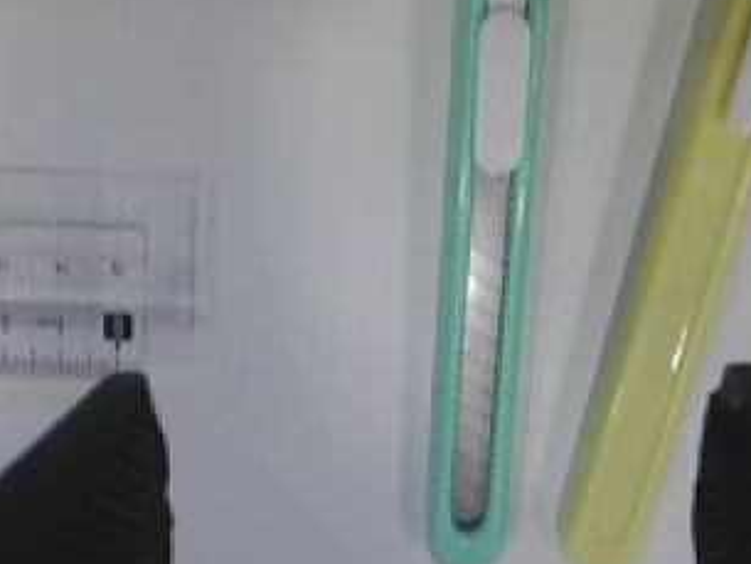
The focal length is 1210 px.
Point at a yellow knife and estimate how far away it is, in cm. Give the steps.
Location: (690, 235)
Endpoints: (648, 232), (730, 258)
Apparent size = √((730 - 648)² + (258 - 232)²) = 86 px
Physical size ≈ 1.6 cm
Distance from the camera = focal length × physical size / apparent size = 1210 × 1.6 / 86 = 22.5 cm
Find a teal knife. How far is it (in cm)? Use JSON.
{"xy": [486, 235], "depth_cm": 22.5}
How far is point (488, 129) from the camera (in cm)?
21.2
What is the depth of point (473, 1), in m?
0.211
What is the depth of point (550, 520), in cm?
24.1
